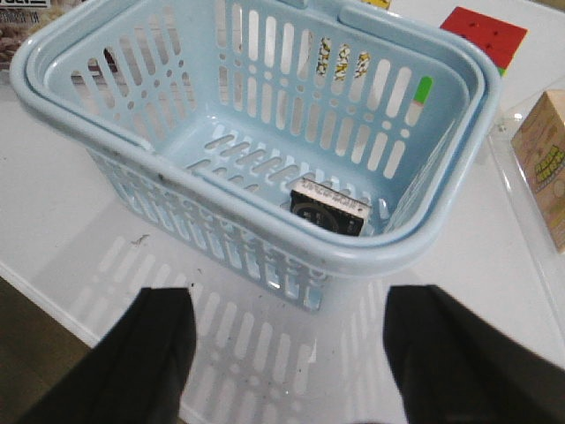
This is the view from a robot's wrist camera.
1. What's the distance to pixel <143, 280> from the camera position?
416 millimetres
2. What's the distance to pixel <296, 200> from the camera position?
411 millimetres
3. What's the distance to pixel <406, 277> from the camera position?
427 millimetres
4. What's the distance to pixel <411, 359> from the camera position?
92 millimetres
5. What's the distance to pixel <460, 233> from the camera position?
457 millimetres
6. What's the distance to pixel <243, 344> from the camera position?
386 millimetres
